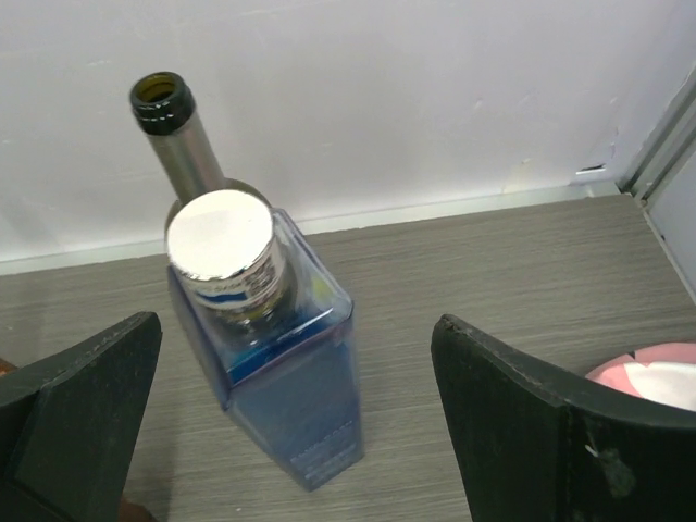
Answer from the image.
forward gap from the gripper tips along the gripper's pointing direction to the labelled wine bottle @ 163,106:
106 mm
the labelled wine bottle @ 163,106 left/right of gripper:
left
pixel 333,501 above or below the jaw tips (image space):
below
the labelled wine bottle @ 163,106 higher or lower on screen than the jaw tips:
higher
